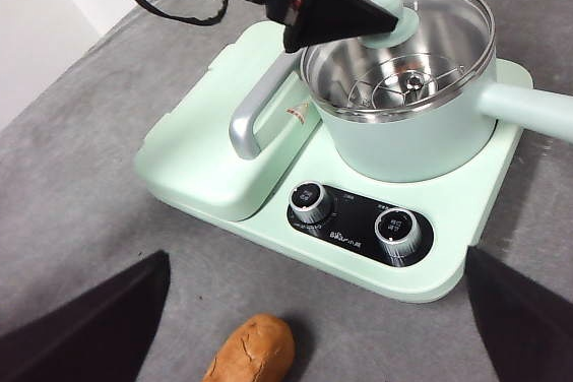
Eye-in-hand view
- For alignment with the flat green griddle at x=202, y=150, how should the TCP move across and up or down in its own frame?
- 114 mm left, 90 mm down
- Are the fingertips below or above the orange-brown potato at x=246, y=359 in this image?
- above
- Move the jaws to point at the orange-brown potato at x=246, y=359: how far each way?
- 54 mm left, 199 mm down
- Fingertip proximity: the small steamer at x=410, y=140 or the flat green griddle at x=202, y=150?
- the small steamer
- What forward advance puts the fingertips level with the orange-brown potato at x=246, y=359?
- approx. 164 mm
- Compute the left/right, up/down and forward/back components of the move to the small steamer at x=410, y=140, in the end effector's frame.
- 71 mm right, 45 mm down, 224 mm forward
